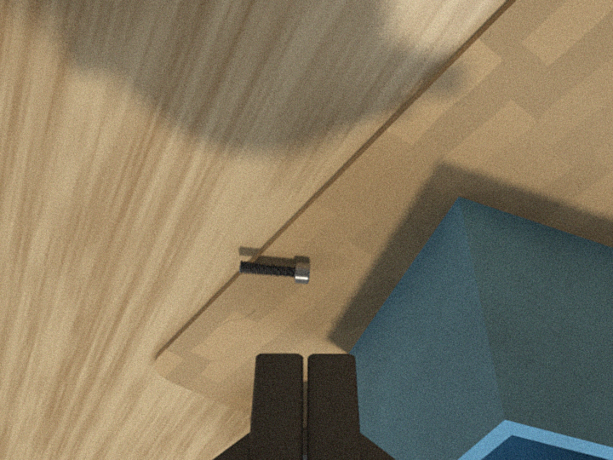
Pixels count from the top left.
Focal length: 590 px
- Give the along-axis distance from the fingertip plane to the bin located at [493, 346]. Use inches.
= 0.7
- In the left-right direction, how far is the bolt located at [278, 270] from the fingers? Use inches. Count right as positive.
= -0.4
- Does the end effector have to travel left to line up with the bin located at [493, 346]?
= no
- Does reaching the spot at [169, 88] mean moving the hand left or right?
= left
